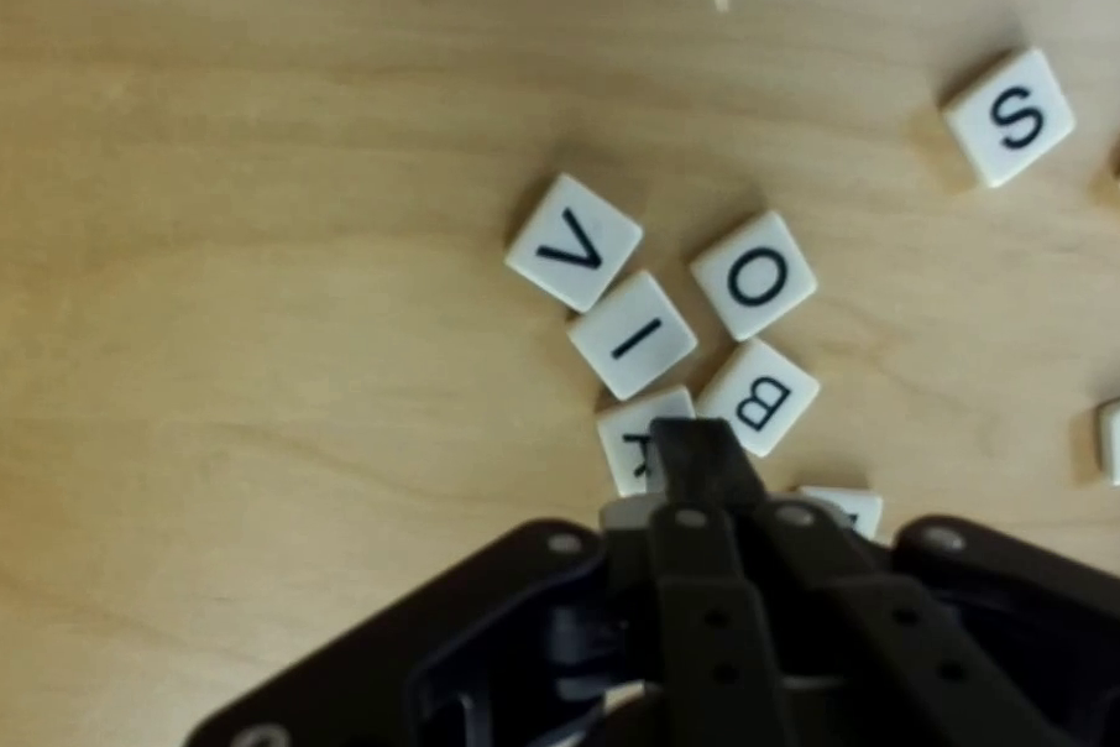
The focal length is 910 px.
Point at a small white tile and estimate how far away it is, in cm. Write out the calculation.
Location: (1006, 116)
Endpoints: (963, 151), (1058, 81)
Span in pixels = sqrt((1058 - 963)^2 + (151 - 81)^2) = 118 px
Physical span ≈ 2.0 cm
Depth = focal length * physical span / span in pixels = 910 * 2.0 / 118 = 15.4 cm
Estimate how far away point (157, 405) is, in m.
0.161
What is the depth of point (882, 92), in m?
0.163
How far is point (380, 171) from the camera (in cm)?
15.4
